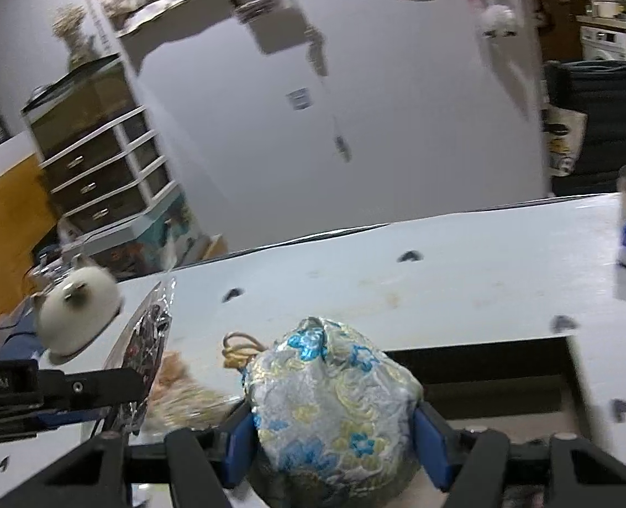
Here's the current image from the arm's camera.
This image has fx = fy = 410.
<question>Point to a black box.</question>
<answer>497,368</answer>
